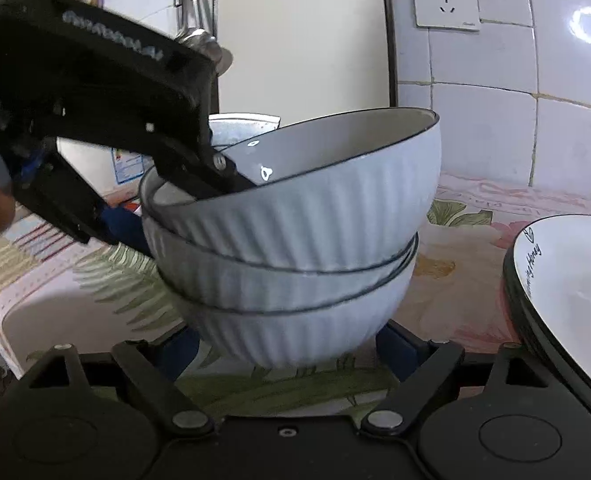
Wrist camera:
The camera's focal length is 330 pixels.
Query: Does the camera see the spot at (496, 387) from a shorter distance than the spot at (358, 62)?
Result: yes
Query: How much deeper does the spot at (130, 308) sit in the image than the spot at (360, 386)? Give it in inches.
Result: Estimated 2.6 inches.
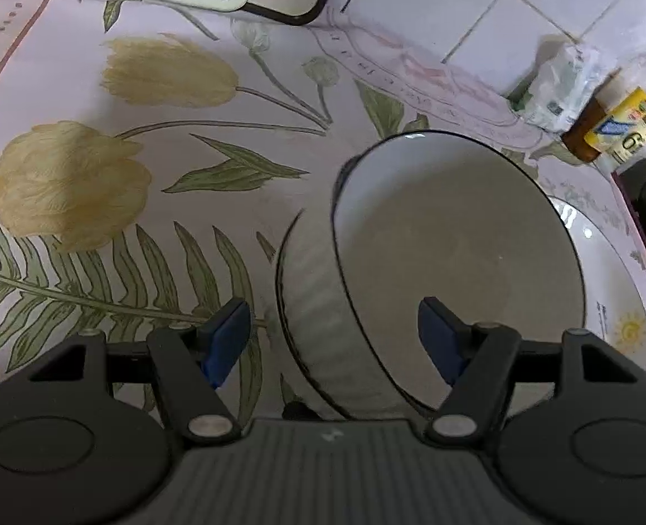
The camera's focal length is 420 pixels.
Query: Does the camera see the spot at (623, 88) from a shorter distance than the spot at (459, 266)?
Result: no
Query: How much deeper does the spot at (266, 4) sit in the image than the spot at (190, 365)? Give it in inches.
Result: Estimated 8.8 inches.
